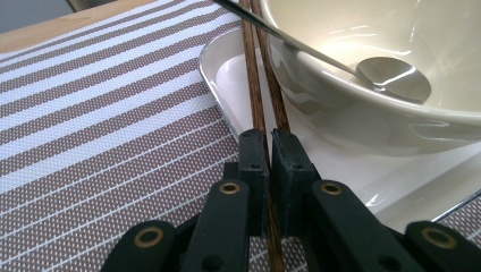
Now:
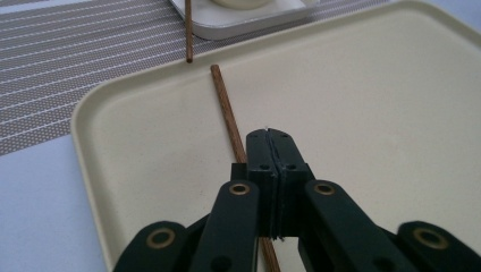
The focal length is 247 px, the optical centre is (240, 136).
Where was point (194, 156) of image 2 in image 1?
out of view
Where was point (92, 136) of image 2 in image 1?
out of view
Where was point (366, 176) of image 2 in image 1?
out of view
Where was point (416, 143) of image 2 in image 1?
out of view
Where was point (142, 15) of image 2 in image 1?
[200, 176]
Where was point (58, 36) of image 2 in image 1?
[63, 255]
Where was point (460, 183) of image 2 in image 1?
out of view
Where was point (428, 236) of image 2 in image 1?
on the gripper
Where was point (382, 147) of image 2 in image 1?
out of view
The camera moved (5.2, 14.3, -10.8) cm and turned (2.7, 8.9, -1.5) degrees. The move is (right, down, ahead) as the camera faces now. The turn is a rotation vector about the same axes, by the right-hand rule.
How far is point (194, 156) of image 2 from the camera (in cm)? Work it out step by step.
Same point in image 1: out of view, so can't triangulate
Depth by eye ≈ 15.5 cm
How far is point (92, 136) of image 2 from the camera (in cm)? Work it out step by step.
Same point in image 1: out of view, so can't triangulate
Depth by eye ≈ 15.2 cm
